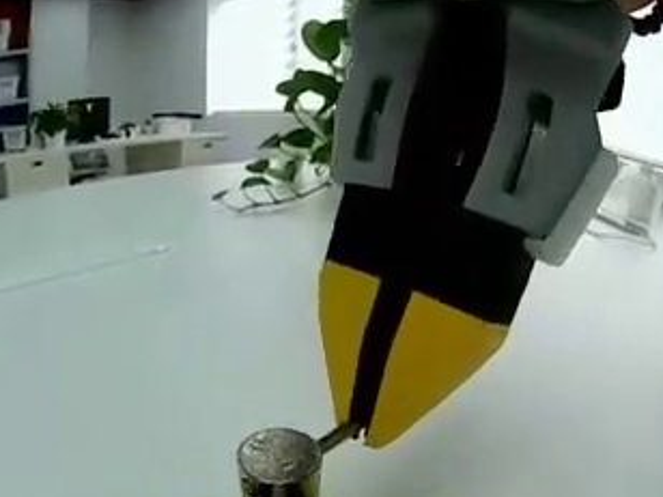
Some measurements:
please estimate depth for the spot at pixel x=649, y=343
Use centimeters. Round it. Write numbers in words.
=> thirty-two centimetres
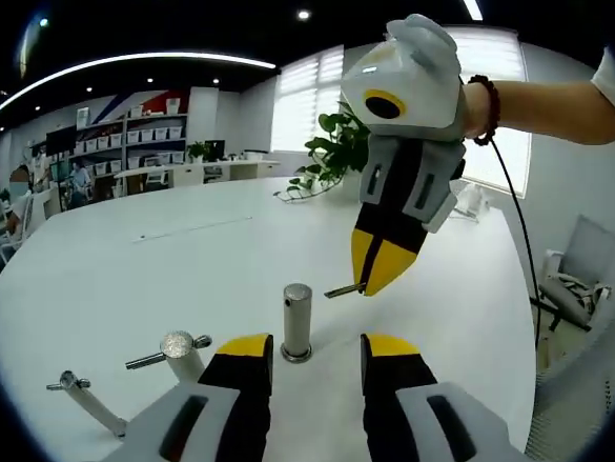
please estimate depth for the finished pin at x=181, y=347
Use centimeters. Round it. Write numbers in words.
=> nine centimetres
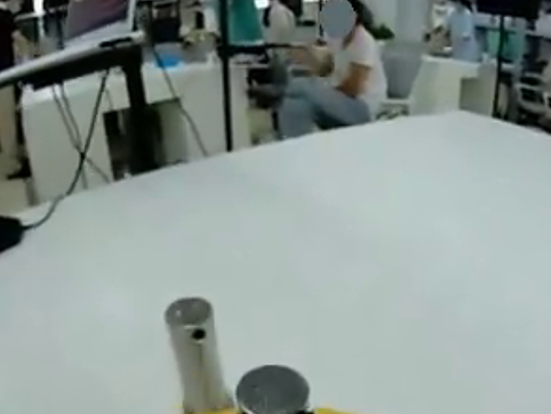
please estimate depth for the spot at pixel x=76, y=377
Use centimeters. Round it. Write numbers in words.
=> nineteen centimetres
